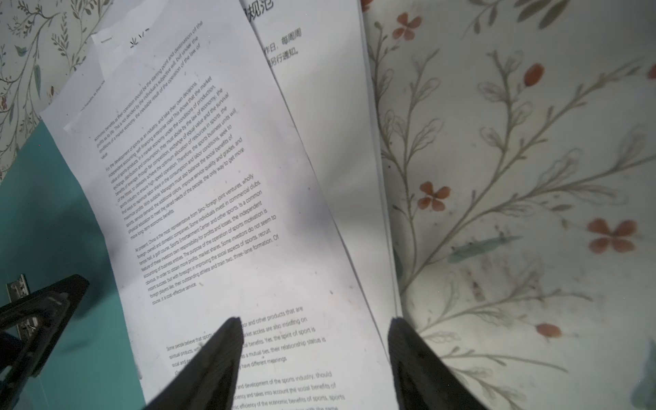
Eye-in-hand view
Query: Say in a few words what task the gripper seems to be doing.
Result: Handling or sorting papers
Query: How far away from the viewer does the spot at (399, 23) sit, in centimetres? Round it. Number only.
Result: 11
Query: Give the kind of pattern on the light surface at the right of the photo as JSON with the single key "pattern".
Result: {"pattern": "floral"}
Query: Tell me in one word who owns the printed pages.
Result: Unknown
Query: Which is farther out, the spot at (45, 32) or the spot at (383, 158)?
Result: spot at (45, 32)
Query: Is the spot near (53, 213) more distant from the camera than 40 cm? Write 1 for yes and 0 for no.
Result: 0
